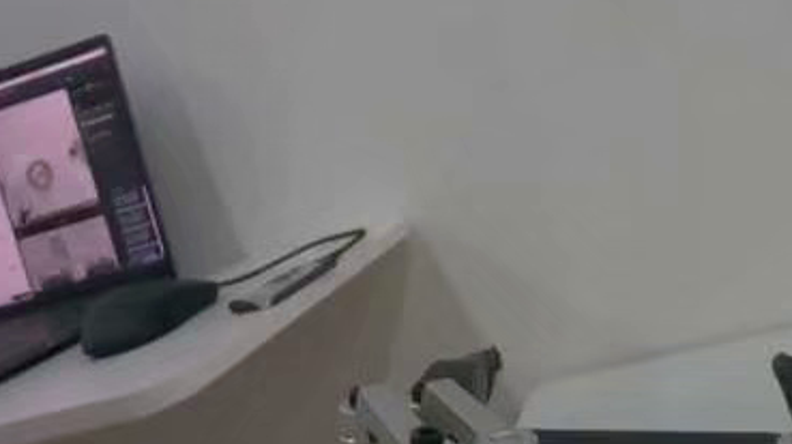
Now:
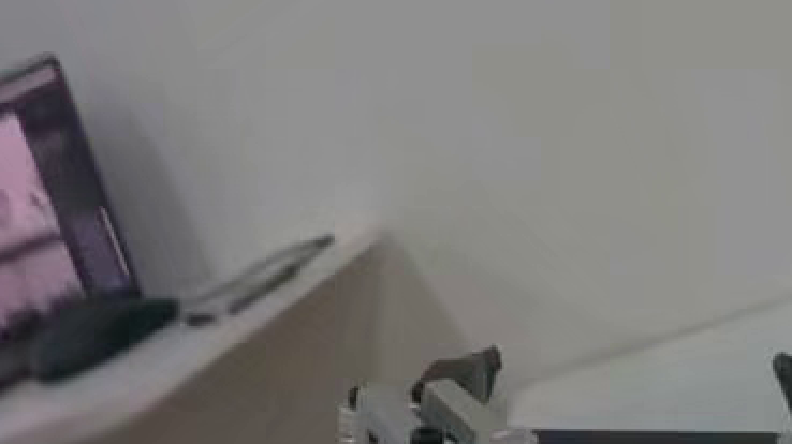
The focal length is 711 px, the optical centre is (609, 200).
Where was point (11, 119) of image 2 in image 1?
[60, 93]
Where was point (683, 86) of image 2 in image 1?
[713, 111]
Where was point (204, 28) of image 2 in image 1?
[252, 19]
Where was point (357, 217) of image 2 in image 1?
[385, 212]
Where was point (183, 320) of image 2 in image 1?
[226, 306]
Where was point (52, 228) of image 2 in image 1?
[93, 201]
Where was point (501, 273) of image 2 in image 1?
[523, 276]
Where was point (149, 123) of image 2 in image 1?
[191, 106]
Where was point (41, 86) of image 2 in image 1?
[91, 64]
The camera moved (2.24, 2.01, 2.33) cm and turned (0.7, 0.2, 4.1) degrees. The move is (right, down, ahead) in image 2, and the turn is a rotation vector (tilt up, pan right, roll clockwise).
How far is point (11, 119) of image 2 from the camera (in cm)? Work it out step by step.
Same point in image 1: (60, 93)
Lens distortion: too large to triangulate
Depth by eye ≈ 70.7 cm
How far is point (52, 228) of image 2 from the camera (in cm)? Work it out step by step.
Same point in image 1: (93, 201)
Lens distortion: small
With the camera's turn undone = (93, 201) rotated by (-0.7, -0.2, -4.1) degrees = (91, 247)
Disparity in x = 91 − 52 = 39 px
Pixels from centre = 91 − 609 = -518 px
Depth = (focal length × move right − pixels from centre × move ahead) / disparity = (711 × 2.24 − (-518) × 2.33) / 39 = (1592.64 − (-1206.94)) / 39 = 2799.58 / 39 = 71.8 cm
